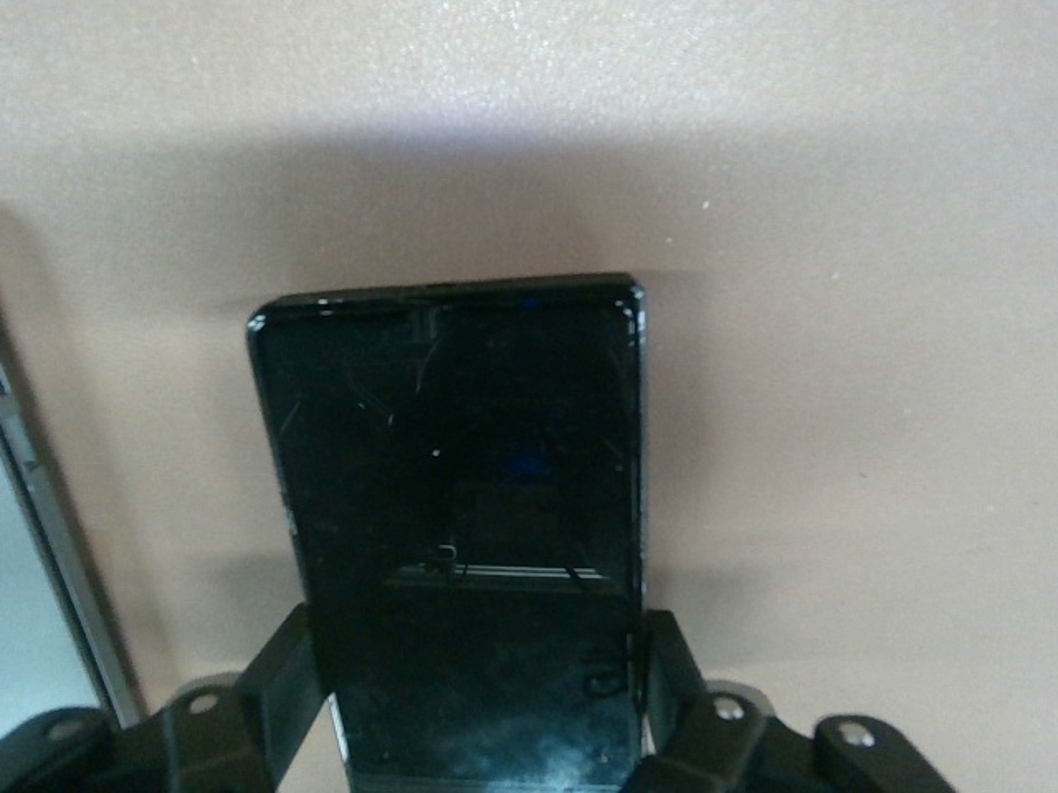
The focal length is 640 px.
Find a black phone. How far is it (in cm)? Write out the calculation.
Location: (453, 422)
Opposite edges: (293, 536), (641, 531)
Span in the image = sqrt((641 - 293)^2 + (536 - 531)^2) = 348 px
Actual span: about 7.0 cm
Distance = focal length * actual span / span in the image = 640 * 7.0 / 348 = 12.9 cm
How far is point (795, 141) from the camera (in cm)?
11.2
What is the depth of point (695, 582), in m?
0.147
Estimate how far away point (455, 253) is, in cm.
12.0
